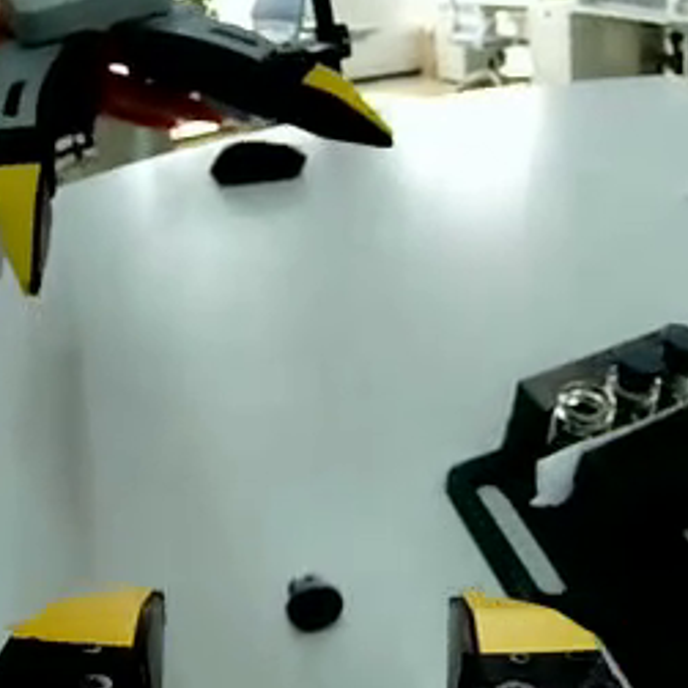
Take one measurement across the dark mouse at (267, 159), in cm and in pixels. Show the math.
Real span: about 9.2 cm
Edges: (211, 167), (303, 155)
Span in the image = sqrt((303 - 211)^2 + (167 - 155)^2) = 93 px
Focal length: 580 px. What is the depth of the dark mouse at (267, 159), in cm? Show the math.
Depth = focal length * real span / span in the image = 580 * 9.2 / 93 = 57.4 cm
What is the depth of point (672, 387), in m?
0.173
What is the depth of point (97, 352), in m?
0.339
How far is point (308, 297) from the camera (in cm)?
35.8
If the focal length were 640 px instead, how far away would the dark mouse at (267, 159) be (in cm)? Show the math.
Depth = focal length * real span / span in the image = 640 * 9.2 / 93 = 63.3 cm
